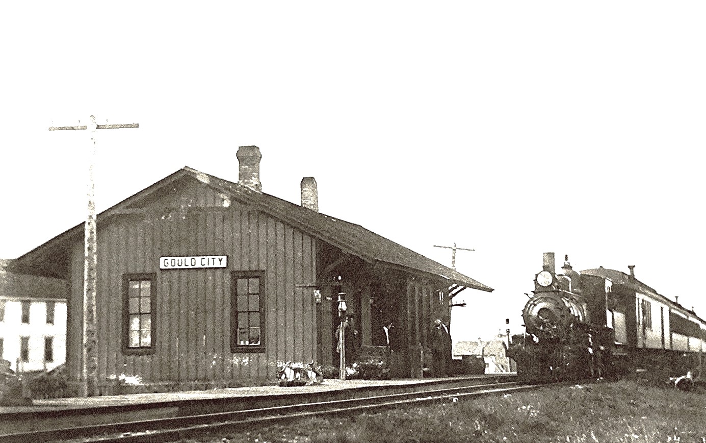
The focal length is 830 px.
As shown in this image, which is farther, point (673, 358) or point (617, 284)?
point (673, 358)

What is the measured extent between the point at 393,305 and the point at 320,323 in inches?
129

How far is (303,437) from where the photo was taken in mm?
8547

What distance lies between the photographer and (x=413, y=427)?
9438mm

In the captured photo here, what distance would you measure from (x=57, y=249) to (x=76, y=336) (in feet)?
6.60

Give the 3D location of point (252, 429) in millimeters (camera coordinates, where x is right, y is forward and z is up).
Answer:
(-1046, 8648, -2169)

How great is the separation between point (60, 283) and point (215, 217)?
37.2m

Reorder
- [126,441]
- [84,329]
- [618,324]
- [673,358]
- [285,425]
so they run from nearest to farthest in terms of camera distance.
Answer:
[126,441], [285,425], [84,329], [618,324], [673,358]

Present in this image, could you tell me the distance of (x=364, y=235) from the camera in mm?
24391

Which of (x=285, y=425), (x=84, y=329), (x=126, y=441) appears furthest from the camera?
(x=84, y=329)

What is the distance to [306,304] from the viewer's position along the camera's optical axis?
17.7 meters

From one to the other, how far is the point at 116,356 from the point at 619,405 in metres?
10.6

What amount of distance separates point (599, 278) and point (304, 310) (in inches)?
294

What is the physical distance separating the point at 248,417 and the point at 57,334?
49.4 m

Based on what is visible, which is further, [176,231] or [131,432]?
[176,231]

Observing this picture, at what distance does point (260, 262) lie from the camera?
17969mm

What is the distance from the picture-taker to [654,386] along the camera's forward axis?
62.4 ft

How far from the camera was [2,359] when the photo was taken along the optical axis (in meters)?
13.1

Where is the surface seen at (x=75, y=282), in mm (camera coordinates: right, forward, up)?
(-6247, 18703, -1372)

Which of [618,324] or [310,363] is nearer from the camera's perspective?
[310,363]

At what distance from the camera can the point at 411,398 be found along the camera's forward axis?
1334 centimetres

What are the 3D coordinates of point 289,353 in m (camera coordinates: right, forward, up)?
(-1.34, 17.59, -2.80)

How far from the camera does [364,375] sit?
58.2ft
